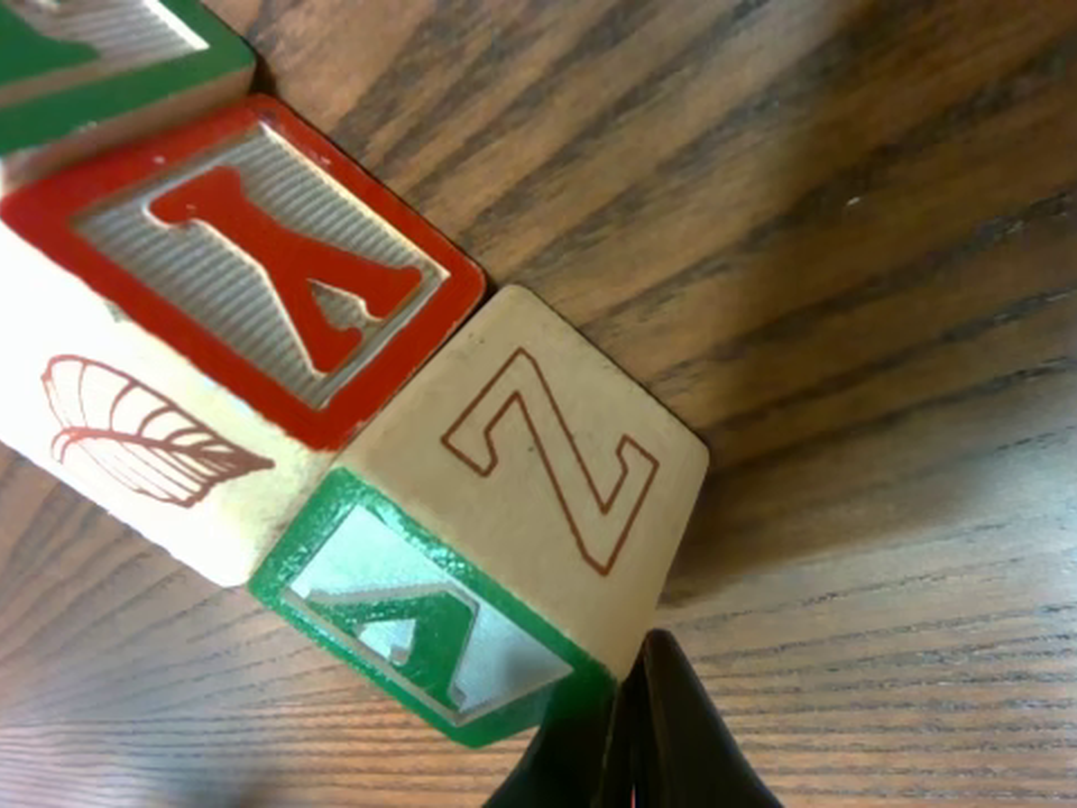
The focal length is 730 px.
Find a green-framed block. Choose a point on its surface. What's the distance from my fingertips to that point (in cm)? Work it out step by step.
Where the fingertips would meet: pixel (626, 668), depth ≈ 9.5 cm
Green-framed block: pixel (362, 575), depth ≈ 6.6 cm
Ahead = object depth - fingertip depth = 6.6 - 9.5 = -2.9 cm
Right of the fingertips ≈ -2.4 cm
Down from the fingertips ≈ -1.9 cm
Straight-line distance = √(ahead² + right² + down²) = √((-2.9)² + (-2.4)² + (-1.9)²) = 4.2 cm
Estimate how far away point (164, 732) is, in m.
0.214
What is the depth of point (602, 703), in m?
0.069
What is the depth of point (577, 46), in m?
0.062
